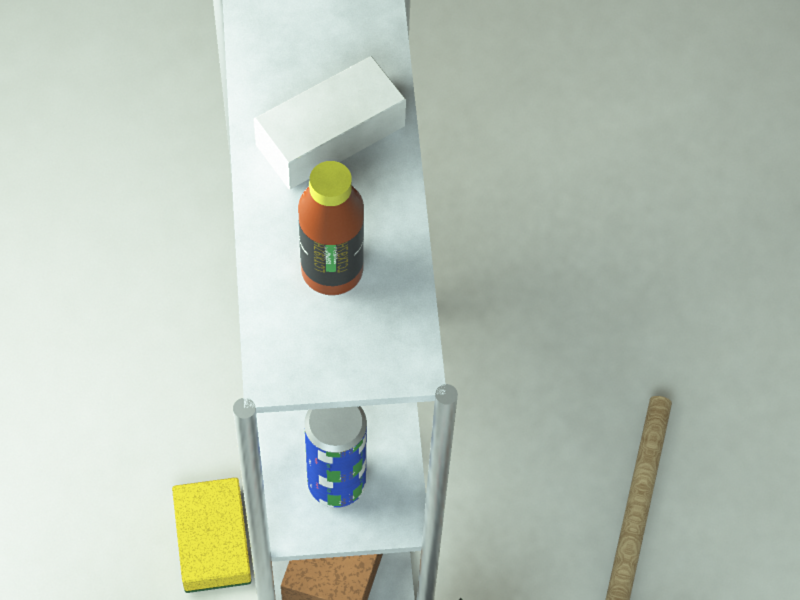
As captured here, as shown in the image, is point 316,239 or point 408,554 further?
point 408,554

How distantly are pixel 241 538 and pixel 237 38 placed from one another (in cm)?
64.8

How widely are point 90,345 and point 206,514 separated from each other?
26.1cm

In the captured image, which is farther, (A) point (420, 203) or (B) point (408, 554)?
(B) point (408, 554)

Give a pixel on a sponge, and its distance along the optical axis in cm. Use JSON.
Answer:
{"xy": [211, 535], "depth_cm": 204.4}

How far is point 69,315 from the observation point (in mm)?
2201

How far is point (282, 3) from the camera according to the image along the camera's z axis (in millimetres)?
1612

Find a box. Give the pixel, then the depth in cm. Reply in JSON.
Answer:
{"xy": [330, 121], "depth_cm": 151.1}

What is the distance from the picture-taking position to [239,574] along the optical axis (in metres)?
2.026

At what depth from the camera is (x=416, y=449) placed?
177.5cm

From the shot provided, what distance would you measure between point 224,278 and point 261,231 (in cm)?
72.4

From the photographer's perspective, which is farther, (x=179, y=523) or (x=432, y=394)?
(x=179, y=523)

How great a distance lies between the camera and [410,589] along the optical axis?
204.7 cm

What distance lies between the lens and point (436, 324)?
1.476m

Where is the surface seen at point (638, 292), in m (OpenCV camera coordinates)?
(0.274, -0.009, 2.231)

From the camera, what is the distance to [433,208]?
89.66 inches

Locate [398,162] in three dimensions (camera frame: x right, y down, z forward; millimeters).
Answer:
(-1, -109, 1542)

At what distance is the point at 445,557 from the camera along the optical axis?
2.076 metres

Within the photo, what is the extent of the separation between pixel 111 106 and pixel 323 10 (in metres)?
0.778
